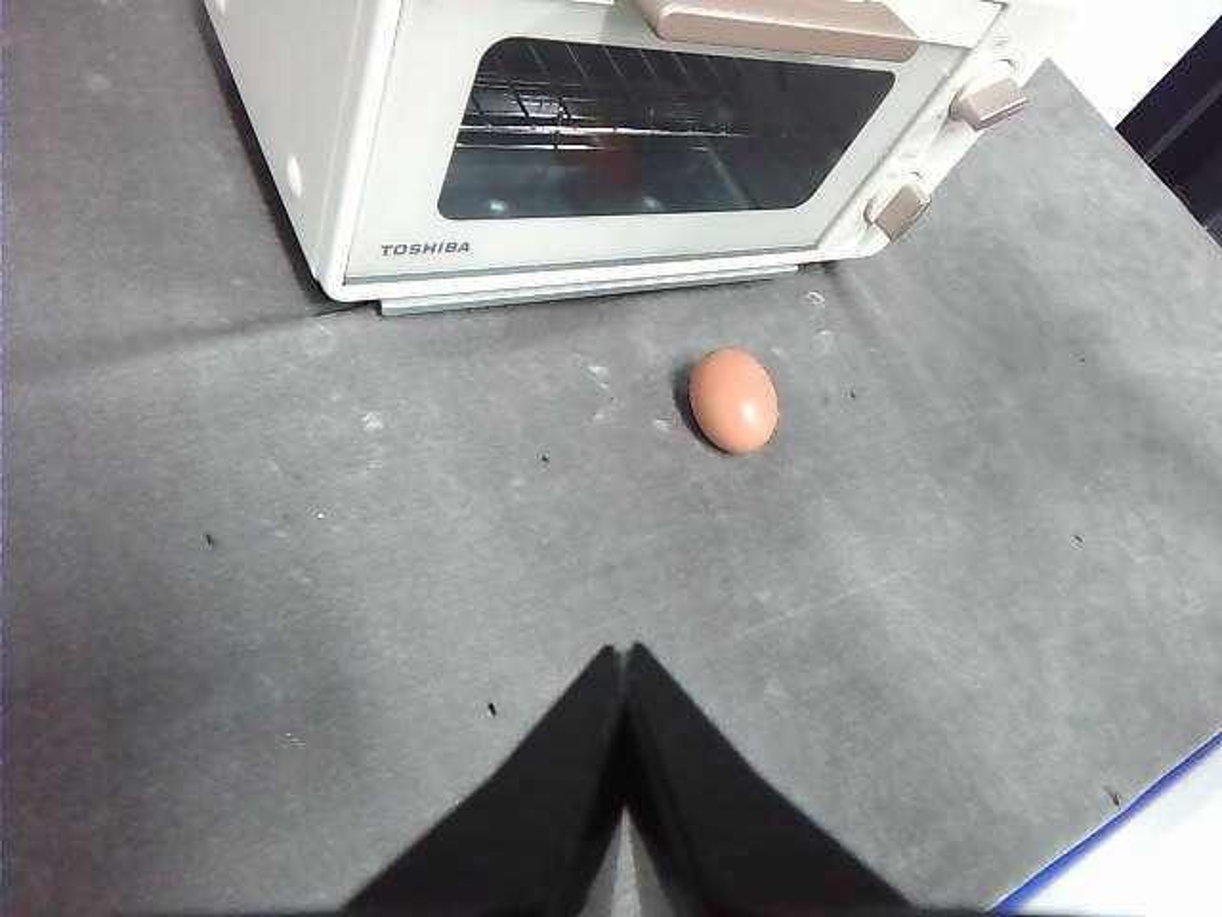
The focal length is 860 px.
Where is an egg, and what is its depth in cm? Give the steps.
Location: (732, 392)
Edge pixels: (715, 352), (754, 450)
Size in the image = sqrt((754 - 715)^2 + (450 - 352)^2) = 105 px
Actual size ≈ 5.6 cm
Distance = focal length * actual size / size in the image = 860 * 5.6 / 105 = 45.9 cm
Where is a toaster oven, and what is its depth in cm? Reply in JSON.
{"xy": [468, 151], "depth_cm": 35.2}
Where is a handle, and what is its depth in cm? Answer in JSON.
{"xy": [837, 33], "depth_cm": 33.5}
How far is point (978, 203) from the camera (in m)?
0.744
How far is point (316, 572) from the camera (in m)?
0.341
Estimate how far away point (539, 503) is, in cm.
40.1
